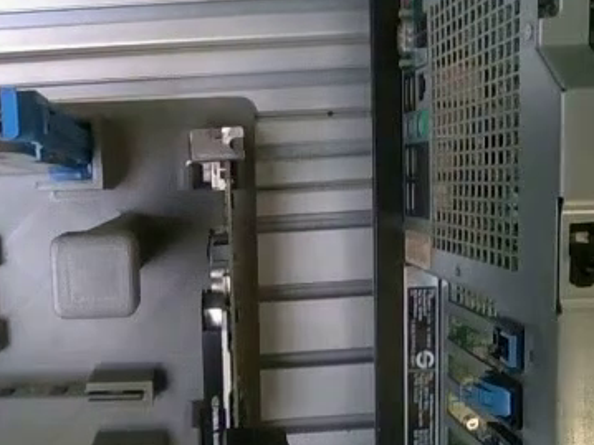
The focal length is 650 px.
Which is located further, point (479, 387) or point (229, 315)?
point (229, 315)

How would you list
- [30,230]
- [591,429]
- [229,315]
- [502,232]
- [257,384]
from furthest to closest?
1. [257,384]
2. [30,230]
3. [229,315]
4. [502,232]
5. [591,429]

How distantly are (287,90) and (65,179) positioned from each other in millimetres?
131

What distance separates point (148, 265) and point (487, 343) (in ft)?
0.587

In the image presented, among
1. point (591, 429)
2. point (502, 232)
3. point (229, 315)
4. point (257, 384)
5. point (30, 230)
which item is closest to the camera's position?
point (591, 429)

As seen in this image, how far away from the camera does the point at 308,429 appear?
14.94 inches

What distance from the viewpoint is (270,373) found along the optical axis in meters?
0.374

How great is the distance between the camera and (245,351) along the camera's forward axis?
361mm

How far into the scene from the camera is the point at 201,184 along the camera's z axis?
329 mm

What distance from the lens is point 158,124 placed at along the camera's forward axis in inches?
13.83

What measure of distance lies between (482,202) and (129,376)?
0.202m

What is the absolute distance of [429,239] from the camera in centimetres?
32.8

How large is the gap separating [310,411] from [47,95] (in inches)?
9.20

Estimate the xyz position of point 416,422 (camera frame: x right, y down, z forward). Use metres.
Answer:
(0.065, 0.111, 0.367)

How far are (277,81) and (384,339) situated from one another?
0.154 m

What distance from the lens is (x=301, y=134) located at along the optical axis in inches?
14.53

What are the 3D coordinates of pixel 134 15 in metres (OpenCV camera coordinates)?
(-0.089, -0.113, 0.352)

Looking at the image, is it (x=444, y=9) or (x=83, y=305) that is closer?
(x=83, y=305)

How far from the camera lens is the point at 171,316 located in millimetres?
358

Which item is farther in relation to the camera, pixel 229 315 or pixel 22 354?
pixel 22 354

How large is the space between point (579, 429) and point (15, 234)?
0.281m

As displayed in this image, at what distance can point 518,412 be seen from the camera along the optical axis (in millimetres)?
236

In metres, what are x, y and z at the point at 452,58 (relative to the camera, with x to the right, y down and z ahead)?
(0.065, -0.069, 0.291)
